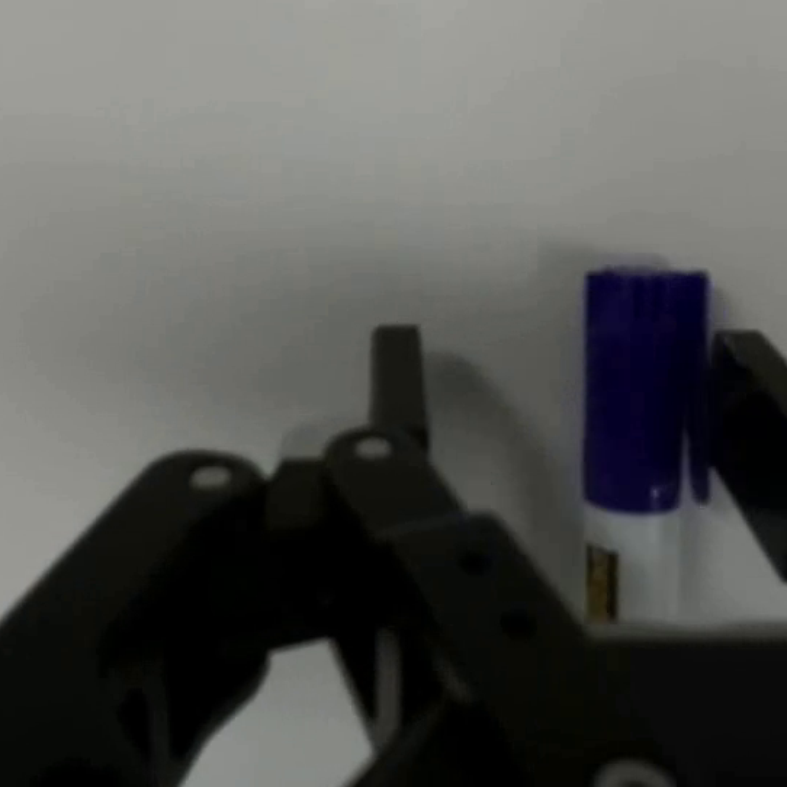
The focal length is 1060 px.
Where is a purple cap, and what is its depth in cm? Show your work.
Position in the image: (648, 305)
Edge pixels: (643, 512), (647, 271)
Apparent size = sqrt((647 - 643)**2 + (512 - 271)**2) = 241 px
Actual size ~ 3.8 cm
Depth = focal length * actual size / apparent size = 1060 * 3.8 / 241 = 16.7 cm
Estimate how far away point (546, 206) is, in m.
0.17
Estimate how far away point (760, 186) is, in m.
0.17
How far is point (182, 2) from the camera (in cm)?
17.3
